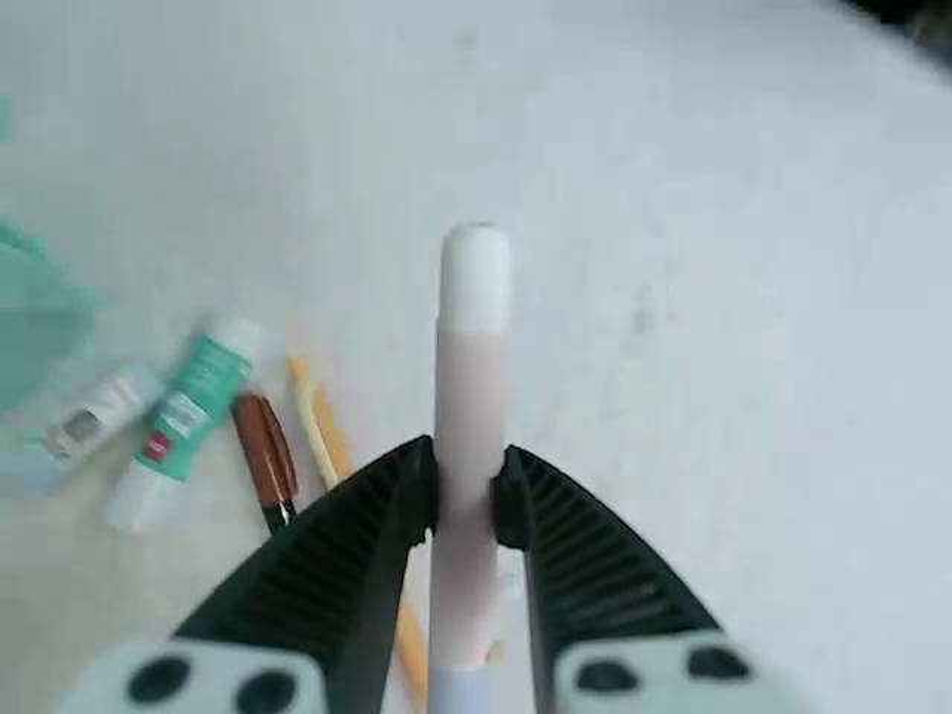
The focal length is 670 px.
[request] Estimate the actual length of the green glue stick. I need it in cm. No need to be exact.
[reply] Approximately 8 centimetres.
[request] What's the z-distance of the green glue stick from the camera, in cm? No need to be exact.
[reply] Approximately 24 centimetres.
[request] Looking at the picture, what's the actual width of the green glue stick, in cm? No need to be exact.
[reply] Approximately 2 centimetres.
